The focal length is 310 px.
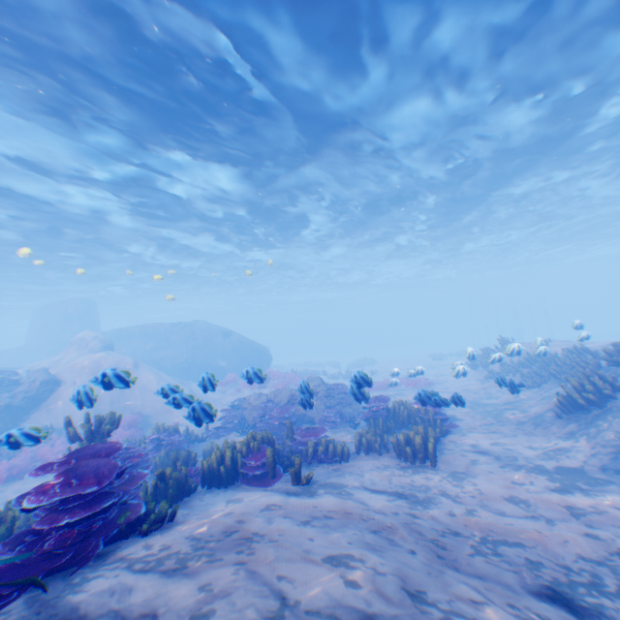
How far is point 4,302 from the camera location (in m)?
41.6

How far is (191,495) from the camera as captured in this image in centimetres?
625

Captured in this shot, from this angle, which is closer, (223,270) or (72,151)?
(72,151)

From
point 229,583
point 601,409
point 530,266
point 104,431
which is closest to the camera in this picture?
point 229,583

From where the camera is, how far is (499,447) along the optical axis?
28.3ft

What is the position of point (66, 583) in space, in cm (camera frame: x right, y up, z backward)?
(-241, -271, -307)

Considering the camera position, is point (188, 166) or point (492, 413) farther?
point (188, 166)

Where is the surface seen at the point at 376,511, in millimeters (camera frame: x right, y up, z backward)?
(1097, -3323, -5125)

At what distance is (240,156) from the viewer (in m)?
15.1

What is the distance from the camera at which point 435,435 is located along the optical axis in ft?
30.9

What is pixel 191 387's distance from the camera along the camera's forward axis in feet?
60.3

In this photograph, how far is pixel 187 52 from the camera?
380 inches

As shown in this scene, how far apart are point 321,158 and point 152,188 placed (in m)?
9.43

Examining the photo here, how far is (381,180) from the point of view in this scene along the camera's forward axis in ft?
61.8

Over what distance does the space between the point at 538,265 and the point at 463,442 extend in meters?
58.3

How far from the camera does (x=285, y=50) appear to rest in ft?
32.5

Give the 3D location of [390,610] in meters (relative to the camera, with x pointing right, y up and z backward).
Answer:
(0.65, -2.43, -2.51)

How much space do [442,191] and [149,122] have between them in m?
17.7

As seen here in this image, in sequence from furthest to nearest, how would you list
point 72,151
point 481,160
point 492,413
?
1. point 481,160
2. point 72,151
3. point 492,413

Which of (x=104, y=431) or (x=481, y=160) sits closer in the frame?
(x=104, y=431)

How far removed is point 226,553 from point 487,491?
5568mm

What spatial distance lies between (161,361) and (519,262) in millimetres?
52493

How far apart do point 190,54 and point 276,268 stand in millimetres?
28308
